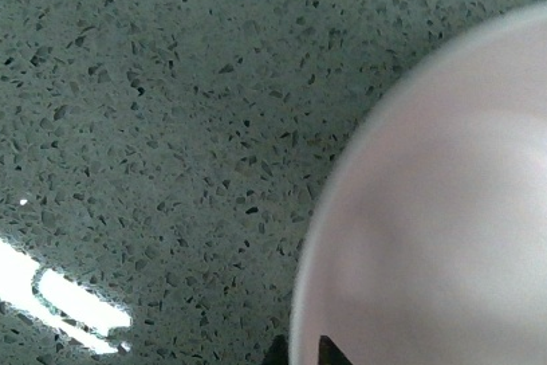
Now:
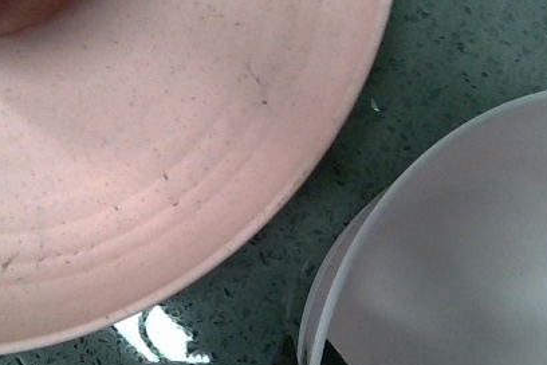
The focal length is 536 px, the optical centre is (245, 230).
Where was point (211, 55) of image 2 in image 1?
out of view
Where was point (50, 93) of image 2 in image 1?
out of view
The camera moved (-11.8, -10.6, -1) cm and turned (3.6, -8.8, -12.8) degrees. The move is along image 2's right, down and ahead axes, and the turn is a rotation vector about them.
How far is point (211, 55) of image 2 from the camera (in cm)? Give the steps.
Same point in image 1: out of view, so can't triangulate
Depth ≈ 15.4 cm
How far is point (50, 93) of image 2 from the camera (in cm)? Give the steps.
Same point in image 1: out of view, so can't triangulate
Depth ≈ 15.4 cm
